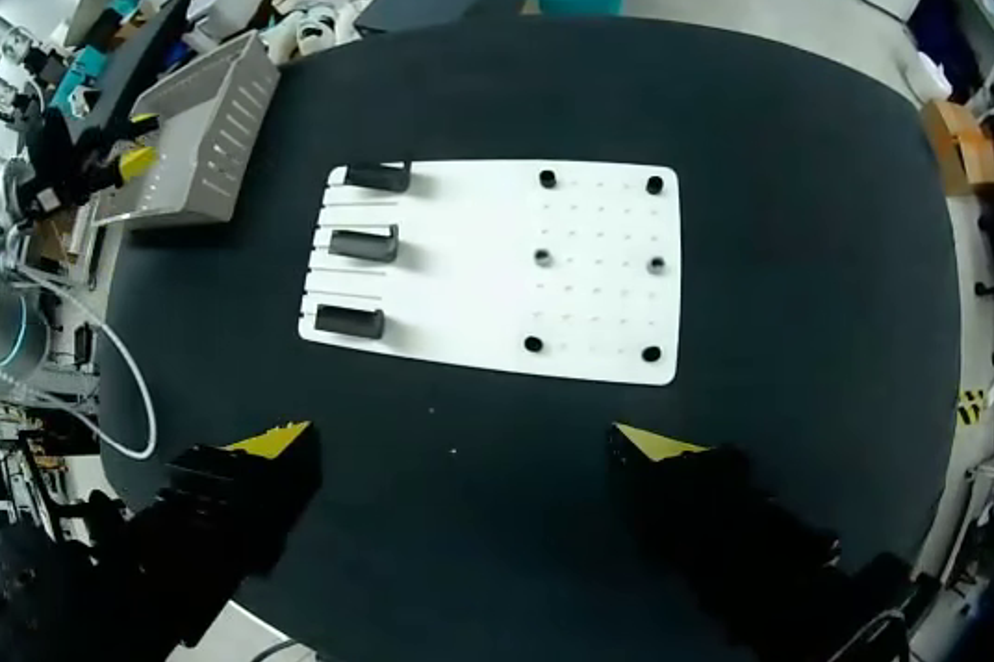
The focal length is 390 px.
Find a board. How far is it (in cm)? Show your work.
Pixel: (494, 267)
Opposite edges: (485, 369), (502, 160)
Apparent size = √((502 - 485)² + (369 - 160)²) = 210 px
True size ≈ 16.0 cm
Depth = focal length · true size / apparent size = 390 · 16.0 / 210 = 29.7 cm
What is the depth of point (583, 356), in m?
0.252
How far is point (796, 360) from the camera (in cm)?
20.8
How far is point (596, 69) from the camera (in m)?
0.298
